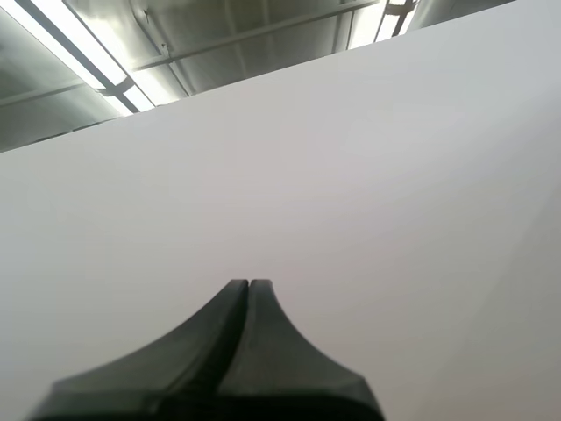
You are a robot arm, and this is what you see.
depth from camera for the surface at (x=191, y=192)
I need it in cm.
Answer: 55.4
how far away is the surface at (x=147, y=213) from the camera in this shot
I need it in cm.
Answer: 55.4
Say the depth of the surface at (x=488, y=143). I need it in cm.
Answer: 54.6
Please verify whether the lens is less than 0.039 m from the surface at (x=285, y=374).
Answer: No
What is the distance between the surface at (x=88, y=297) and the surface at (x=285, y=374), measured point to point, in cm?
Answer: 59.4
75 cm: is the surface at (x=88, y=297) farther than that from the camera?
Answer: No
